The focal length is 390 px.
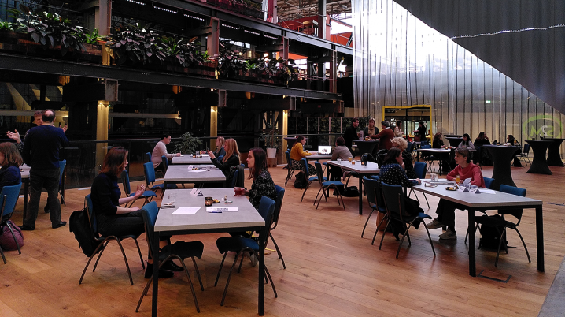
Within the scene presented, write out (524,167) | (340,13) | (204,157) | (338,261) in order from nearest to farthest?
1. (338,261)
2. (204,157)
3. (524,167)
4. (340,13)

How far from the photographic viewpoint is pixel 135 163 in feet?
32.7

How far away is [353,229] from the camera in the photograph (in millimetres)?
6133

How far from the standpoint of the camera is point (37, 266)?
4.32 metres

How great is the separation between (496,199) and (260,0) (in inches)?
617

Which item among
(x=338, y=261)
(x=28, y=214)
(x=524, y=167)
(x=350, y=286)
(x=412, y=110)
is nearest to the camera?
(x=350, y=286)

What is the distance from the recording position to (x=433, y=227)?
5531 millimetres

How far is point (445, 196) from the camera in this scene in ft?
15.1

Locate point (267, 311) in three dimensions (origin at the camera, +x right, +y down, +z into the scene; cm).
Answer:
(-13, 132, 334)

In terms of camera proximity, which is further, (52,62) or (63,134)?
(52,62)

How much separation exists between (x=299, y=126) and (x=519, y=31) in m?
16.0

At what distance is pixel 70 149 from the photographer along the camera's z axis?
8.72m

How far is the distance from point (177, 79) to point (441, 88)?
13296 mm

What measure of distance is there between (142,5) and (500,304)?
1477 centimetres

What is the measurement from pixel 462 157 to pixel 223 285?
151 inches

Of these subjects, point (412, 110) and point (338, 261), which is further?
point (412, 110)

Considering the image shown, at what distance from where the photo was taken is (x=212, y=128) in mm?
14508

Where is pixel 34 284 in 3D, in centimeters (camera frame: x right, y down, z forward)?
(-246, 125, 385)

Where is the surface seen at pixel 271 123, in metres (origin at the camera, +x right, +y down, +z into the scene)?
(-0.52, -1.72, 19.09)

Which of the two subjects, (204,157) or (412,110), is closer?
(204,157)

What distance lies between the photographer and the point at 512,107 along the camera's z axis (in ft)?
58.1

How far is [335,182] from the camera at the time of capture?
25.8ft

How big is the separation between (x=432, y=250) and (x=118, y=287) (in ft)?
12.4
